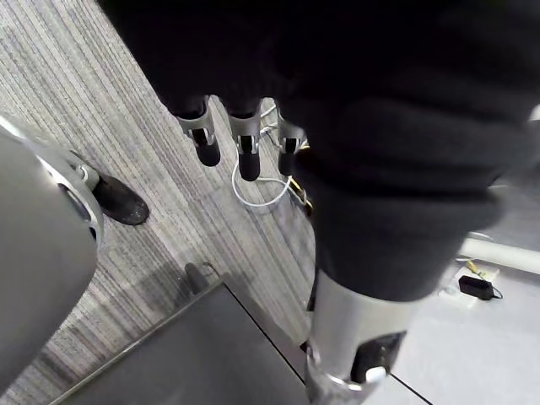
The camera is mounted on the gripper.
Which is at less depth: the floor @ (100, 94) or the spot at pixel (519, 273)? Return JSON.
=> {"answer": "floor @ (100, 94)"}
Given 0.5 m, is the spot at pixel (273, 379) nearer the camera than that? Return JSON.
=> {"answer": true}
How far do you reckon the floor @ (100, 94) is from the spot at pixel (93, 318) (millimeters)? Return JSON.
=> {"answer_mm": 472}
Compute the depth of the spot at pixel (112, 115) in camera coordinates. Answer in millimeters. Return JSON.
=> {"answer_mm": 521}
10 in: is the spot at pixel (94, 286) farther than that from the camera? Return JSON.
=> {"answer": true}
